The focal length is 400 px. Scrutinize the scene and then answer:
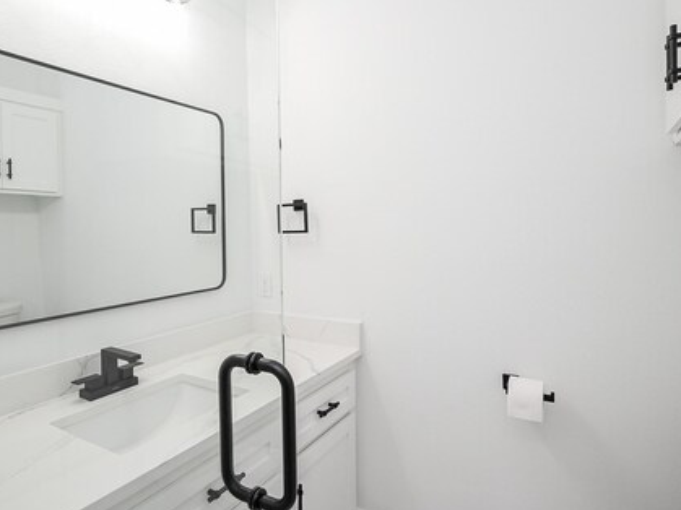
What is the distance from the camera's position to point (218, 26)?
45.1 inches

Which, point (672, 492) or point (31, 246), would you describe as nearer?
point (31, 246)

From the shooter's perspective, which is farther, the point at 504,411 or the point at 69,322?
the point at 504,411

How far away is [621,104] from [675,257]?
498 mm

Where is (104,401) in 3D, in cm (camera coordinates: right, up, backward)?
(-67, -41, -115)

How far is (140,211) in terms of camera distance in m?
1.07

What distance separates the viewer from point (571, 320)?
1.39 meters

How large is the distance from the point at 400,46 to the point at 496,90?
0.43m

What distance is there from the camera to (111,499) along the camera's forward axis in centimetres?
78

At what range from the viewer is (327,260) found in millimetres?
1797

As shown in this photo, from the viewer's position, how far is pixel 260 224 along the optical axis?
128cm

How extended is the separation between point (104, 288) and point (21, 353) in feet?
0.88

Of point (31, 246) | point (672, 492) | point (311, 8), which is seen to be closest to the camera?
point (31, 246)

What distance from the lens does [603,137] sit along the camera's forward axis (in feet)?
4.27

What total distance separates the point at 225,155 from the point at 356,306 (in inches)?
35.7

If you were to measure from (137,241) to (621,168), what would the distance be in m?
1.49

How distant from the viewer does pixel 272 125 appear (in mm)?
1034

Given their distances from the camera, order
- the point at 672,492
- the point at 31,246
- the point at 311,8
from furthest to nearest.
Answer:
the point at 311,8 > the point at 672,492 > the point at 31,246

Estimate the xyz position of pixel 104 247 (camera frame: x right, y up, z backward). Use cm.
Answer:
(-66, 2, -111)

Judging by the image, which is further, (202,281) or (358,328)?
(358,328)

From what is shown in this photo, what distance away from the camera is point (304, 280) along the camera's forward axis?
1.85 m

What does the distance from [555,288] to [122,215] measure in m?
1.37

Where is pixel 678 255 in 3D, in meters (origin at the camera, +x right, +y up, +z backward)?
(1.02, 0.00, -1.24)
